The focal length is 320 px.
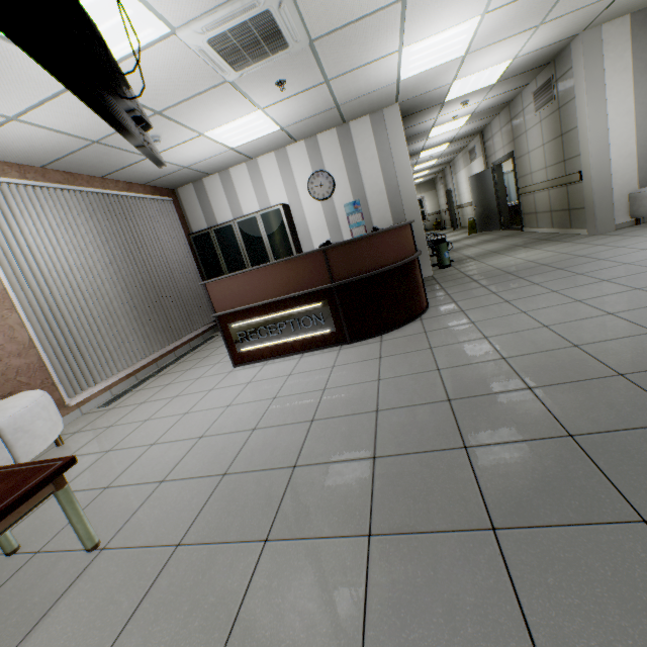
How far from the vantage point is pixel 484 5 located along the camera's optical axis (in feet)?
12.2

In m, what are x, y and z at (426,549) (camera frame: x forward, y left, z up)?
(1.28, -0.40, -0.89)

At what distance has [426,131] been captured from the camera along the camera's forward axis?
28.6 ft

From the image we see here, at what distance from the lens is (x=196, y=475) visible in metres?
2.20

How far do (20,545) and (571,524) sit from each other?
9.83 feet

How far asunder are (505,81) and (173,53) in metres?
6.62

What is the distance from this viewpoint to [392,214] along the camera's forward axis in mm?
6594

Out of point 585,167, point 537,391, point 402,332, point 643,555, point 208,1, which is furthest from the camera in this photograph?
point 585,167

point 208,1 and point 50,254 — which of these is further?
point 50,254

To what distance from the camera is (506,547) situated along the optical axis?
1.20 meters

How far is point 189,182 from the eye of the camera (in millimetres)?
7070

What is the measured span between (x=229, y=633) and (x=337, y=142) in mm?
7067

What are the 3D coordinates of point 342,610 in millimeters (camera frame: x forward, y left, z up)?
(1153, -67, -1022)

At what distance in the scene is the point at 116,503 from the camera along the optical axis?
215cm

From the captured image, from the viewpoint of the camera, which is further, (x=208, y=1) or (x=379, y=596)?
(x=208, y=1)

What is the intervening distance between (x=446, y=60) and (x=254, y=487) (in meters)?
6.12

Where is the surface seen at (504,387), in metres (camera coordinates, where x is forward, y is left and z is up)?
(2.17, -1.22, -0.43)

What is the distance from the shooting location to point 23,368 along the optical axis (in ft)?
12.4

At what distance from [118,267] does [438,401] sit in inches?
209

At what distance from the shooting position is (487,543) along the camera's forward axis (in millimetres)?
1232

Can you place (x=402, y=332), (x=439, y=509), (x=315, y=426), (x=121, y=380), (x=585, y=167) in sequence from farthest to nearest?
(x=585, y=167) > (x=121, y=380) > (x=402, y=332) > (x=315, y=426) > (x=439, y=509)

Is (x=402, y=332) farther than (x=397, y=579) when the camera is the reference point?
Yes

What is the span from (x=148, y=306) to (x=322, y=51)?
457 centimetres
